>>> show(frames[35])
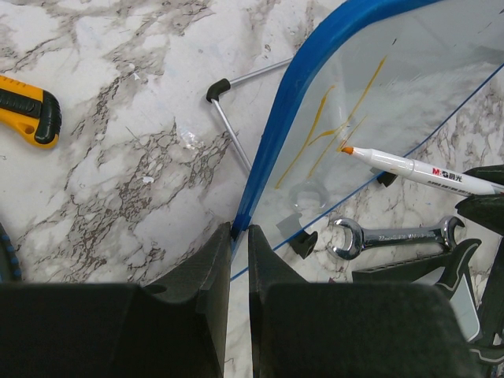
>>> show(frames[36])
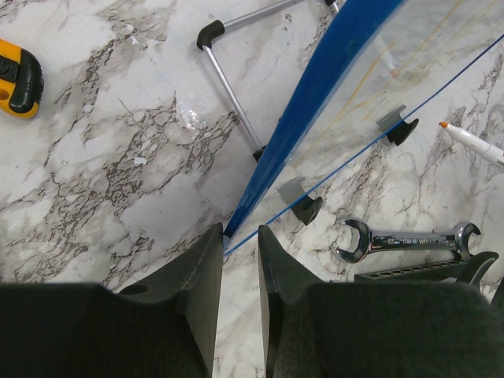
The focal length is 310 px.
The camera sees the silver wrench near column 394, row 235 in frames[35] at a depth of 34.0 cm.
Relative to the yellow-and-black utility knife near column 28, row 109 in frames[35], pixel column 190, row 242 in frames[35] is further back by 5.1 cm.
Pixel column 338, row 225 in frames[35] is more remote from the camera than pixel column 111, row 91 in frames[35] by 7.6 cm.
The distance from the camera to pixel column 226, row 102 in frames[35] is 28.3 cm.
